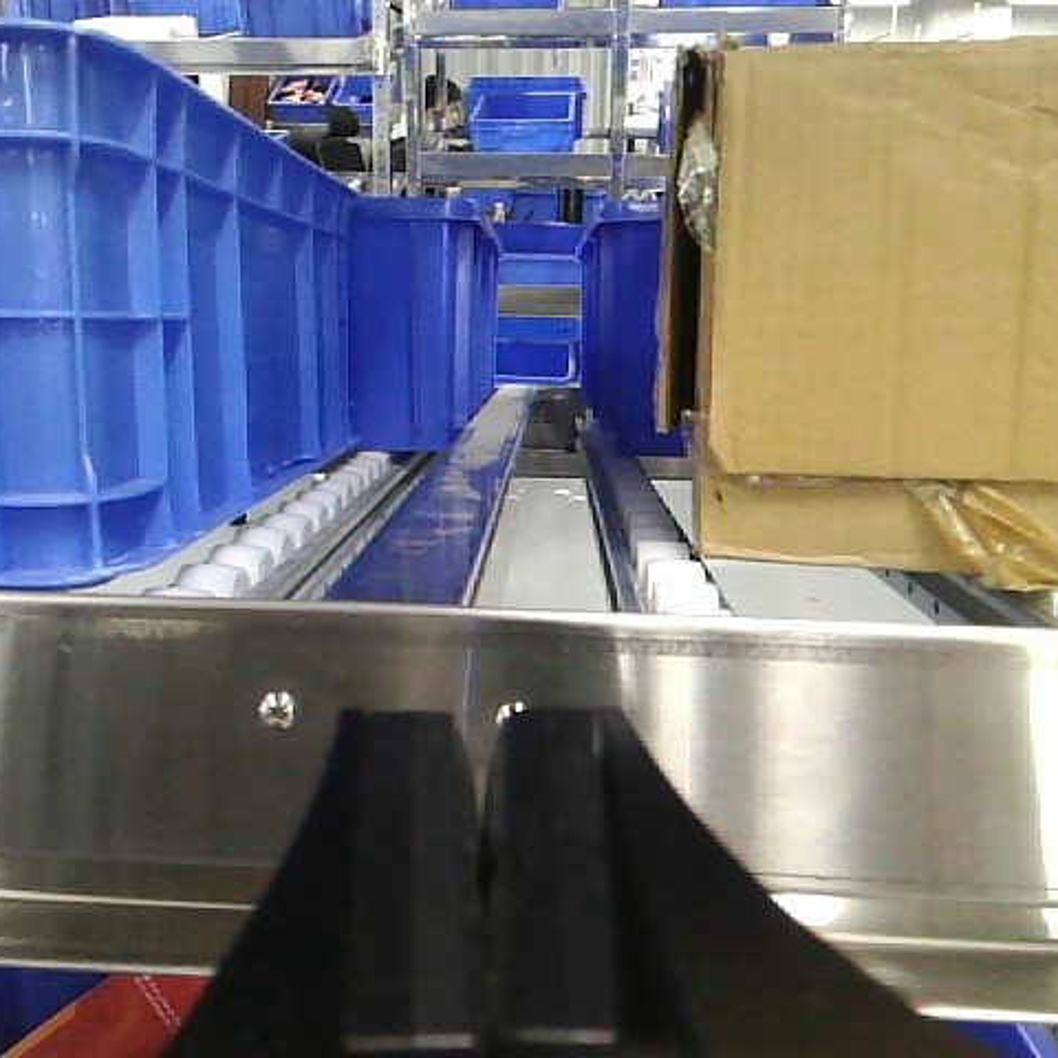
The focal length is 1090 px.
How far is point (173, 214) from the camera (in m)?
0.371
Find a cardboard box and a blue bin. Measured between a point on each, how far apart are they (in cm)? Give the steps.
Cardboard box: at (929, 296), depth: about 38.9 cm
Blue bin: at (424, 252), depth: about 72.2 cm
Offset across the image: about 21.5 cm
Depth offset = 72.2 - 38.9 = 33.3 cm
Distance = sqrt(offset across the image^2 + depth offset^2) = sqrt(21.5^2 + 33.3^2) = 39.6 cm
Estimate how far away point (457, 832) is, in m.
0.089
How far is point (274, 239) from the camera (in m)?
0.512
